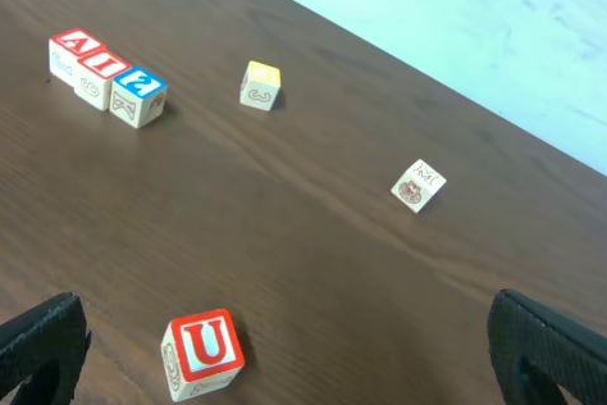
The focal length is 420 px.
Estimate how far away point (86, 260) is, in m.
0.235
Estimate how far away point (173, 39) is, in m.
0.422
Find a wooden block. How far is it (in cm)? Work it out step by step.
Pixel: (263, 76)
Opposite edges: (253, 107), (267, 66)
Apparent size = √((267 - 253)² + (107 - 66)²) = 43 px
Actual size ≈ 4.0 cm
Depth = focal length · actual size / apparent size = 420 · 4.0 / 43 = 39.1 cm
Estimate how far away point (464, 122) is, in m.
0.528
